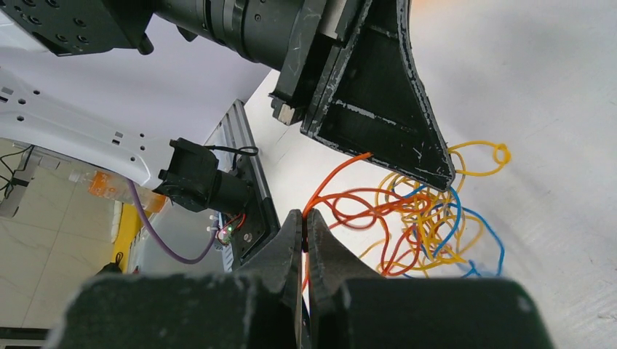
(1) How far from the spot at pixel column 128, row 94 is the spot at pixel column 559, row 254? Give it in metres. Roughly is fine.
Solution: 0.77 m
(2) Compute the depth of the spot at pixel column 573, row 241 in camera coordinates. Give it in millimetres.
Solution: 205 mm
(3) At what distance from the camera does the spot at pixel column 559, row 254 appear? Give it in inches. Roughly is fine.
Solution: 8 in
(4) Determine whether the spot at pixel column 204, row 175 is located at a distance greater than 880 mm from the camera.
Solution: Nope
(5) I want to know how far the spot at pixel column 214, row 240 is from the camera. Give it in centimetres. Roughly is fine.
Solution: 57 cm
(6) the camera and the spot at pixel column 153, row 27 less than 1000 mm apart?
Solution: Yep
